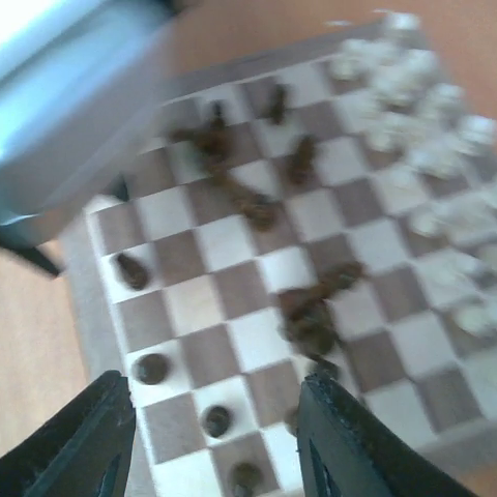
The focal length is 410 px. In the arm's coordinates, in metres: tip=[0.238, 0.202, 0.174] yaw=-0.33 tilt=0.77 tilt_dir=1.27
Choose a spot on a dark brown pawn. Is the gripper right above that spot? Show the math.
Dark brown pawn: at (217, 416)
Where the gripper would land: (220, 385)
Gap right in the image ≈ -0.002 m
Gap up in the image ≈ -0.016 m
Image right, in the arm's axes = (cos(yaw), sin(yaw)) = (cos(-0.33), sin(-0.33)) = (0.946, -0.324)
Image up, in the arm's axes = (-sin(yaw), cos(yaw)) = (0.324, 0.946)
Move = gap right × image right + gap up × image up = -0.002 × (0.946, -0.324) + (-0.016) × (0.324, 0.946) = (-0.007, -0.014) m
New position = tip + move = (0.238, 0.202) + (-0.007, -0.014) = (0.231, 0.188) m
Length of the move = √((-0.007)² + (-0.014)²) = 0.016 m
Lined up (within 0.02 m)? 0.016 < 0.02, so yes
